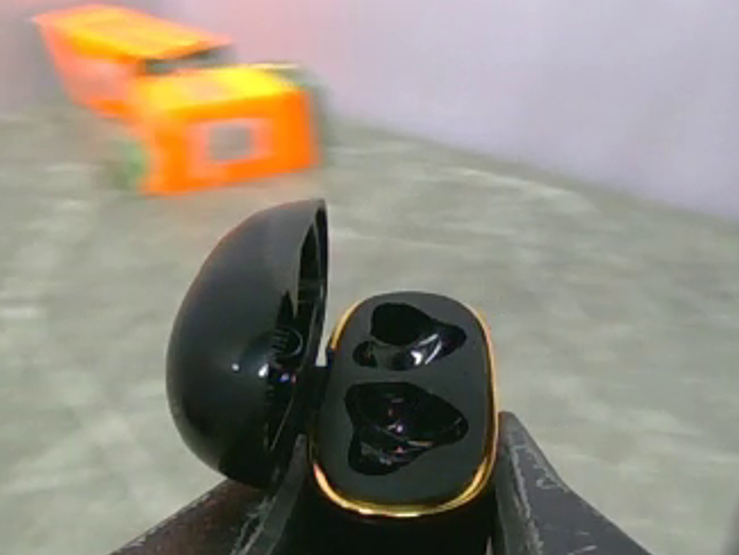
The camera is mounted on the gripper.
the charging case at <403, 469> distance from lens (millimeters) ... 106
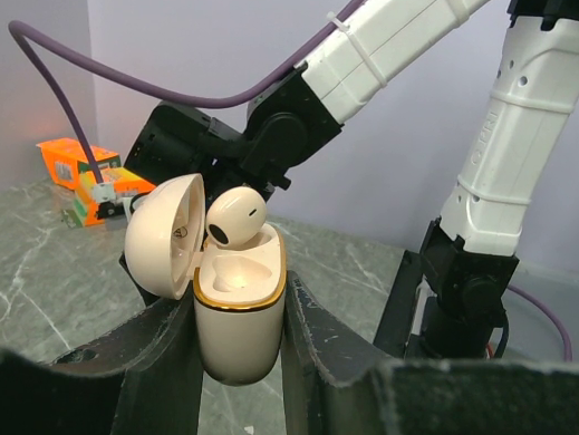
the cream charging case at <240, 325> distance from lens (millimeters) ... 99
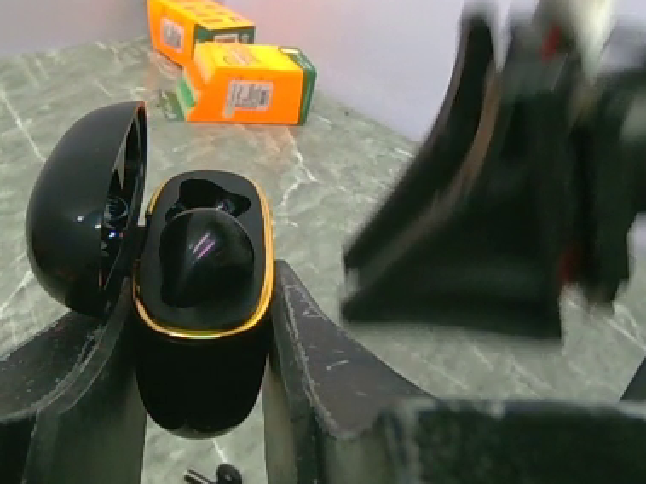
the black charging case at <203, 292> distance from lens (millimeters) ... 104
